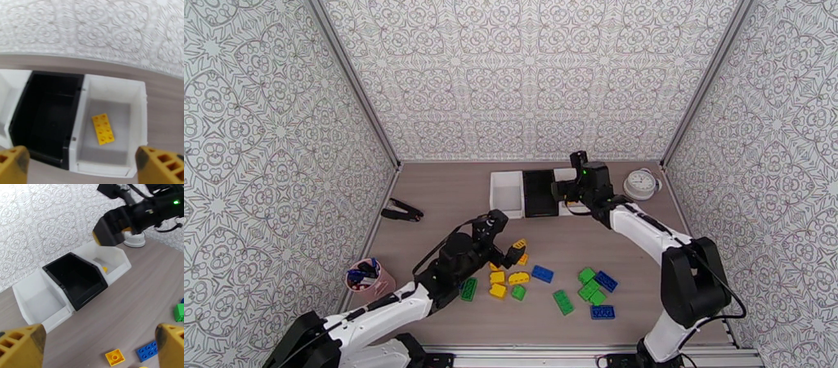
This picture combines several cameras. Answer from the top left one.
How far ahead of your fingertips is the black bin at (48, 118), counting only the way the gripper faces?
168 millimeters from the fingertips.
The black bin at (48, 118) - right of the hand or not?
No
